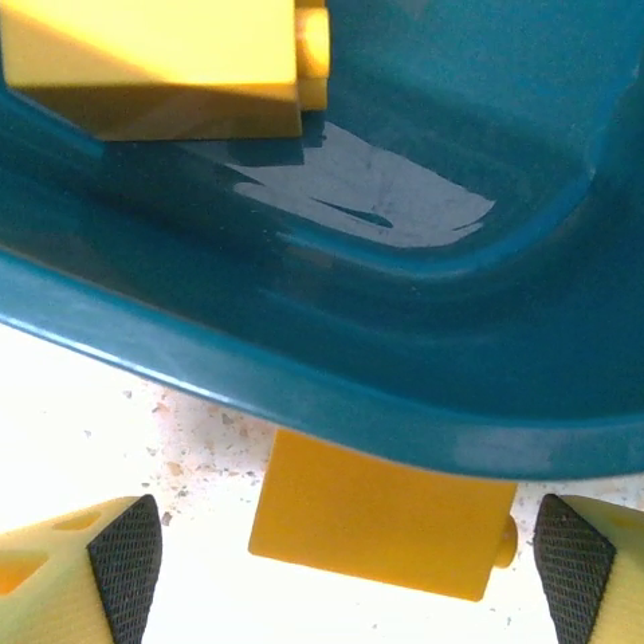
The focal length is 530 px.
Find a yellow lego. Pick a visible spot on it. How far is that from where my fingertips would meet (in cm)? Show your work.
Where the fingertips would meet: at (347, 522), depth ≈ 9.3 cm
Yellow lego: at (379, 517), depth ≈ 8.1 cm
Ahead = object depth - fingertip depth = 8.1 - 9.3 = -1.2 cm
Right of the fingertips ≈ 0.5 cm
Down from the fingertips ≈ -0.5 cm
Straight-line distance = √(ahead² + right² + down²) = √((-1.2)² + 0.5² + (-0.5)²) = 1.4 cm
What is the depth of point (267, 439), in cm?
10.9
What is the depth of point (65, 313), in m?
0.041
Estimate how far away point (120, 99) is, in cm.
7.5
